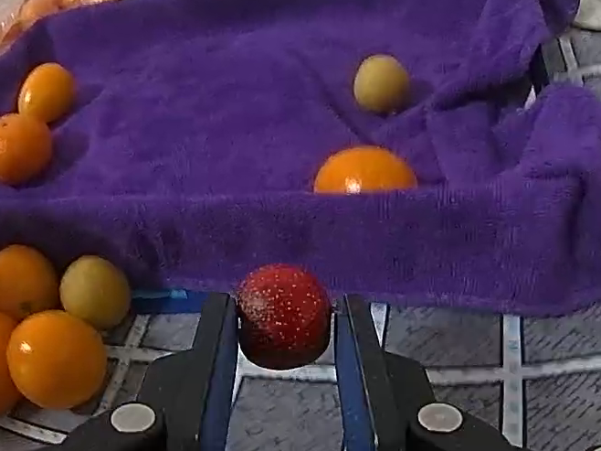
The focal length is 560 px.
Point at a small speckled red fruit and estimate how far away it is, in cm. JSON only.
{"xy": [281, 316], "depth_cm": 11.5}
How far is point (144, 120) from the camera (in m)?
0.295
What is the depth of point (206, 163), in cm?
25.3
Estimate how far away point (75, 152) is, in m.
0.289
